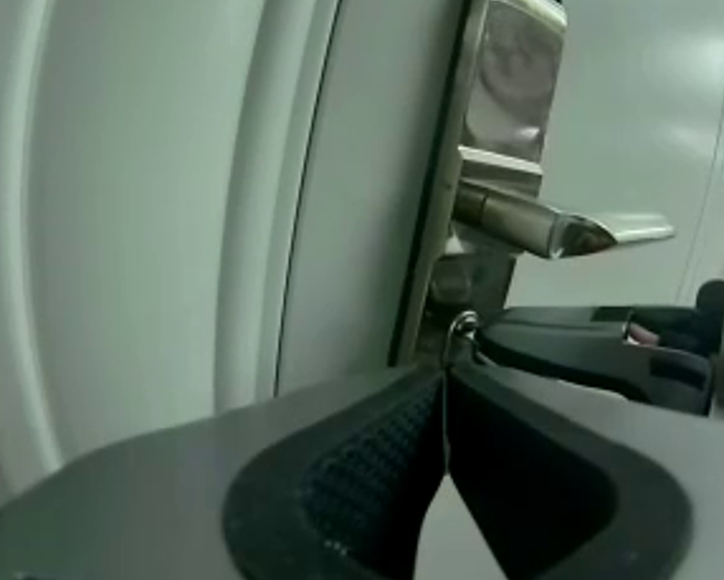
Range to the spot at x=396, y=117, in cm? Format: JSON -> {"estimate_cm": 14.7}
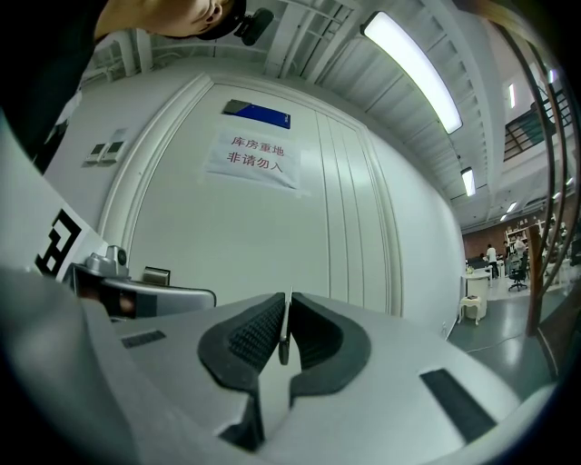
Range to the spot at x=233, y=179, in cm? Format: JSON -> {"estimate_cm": 37.1}
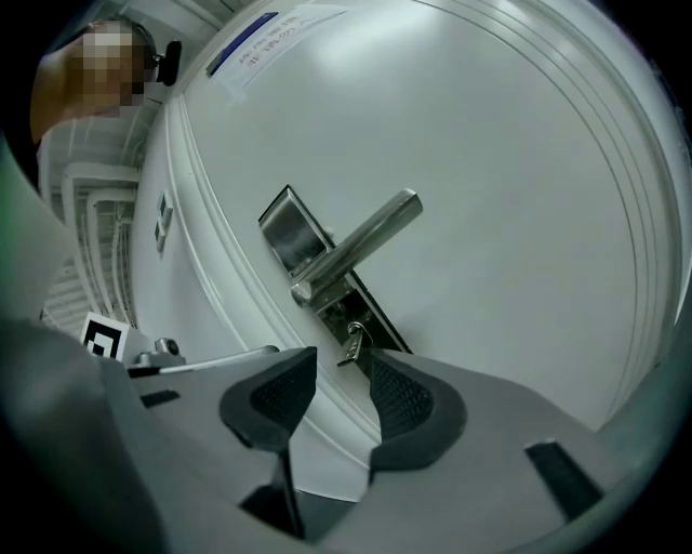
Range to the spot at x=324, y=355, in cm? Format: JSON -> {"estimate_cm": 21.9}
